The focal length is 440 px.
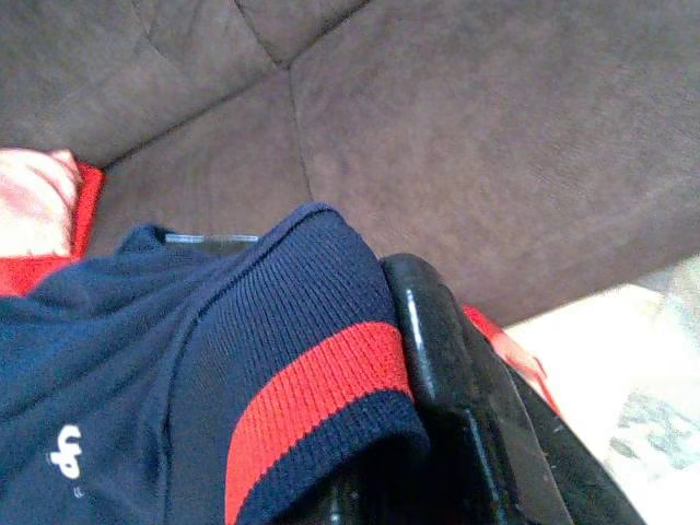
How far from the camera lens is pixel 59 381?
0.119 m

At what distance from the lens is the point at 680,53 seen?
40.4cm

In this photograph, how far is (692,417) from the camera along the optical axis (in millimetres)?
645

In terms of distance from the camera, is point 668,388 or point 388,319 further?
point 668,388

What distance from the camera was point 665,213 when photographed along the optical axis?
0.418 m

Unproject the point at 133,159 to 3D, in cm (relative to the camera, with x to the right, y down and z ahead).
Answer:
(-39.1, -17.4, 79.4)

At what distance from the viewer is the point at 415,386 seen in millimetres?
61

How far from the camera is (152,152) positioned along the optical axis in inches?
30.40

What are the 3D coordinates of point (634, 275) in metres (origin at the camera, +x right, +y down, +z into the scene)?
(0.315, 0.022, 0.486)

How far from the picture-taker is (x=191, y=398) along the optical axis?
8.5cm

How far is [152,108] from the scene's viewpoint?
0.755m

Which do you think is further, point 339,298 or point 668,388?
point 668,388

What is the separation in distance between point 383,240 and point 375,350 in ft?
1.417

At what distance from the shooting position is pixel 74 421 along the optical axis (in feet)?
0.392

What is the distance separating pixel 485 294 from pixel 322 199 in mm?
226

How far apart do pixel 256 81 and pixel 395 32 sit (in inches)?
10.55

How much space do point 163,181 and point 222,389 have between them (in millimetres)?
710

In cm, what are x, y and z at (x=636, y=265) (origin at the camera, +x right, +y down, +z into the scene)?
(30.3, 1.0, 46.5)

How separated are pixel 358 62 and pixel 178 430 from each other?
0.601m

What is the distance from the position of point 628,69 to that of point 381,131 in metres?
0.257

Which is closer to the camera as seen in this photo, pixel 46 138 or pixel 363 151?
pixel 363 151

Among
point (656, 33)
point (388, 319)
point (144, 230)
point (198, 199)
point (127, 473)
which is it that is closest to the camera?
point (388, 319)

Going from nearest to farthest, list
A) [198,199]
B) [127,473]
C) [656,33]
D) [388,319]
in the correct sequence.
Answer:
[388,319] → [127,473] → [656,33] → [198,199]
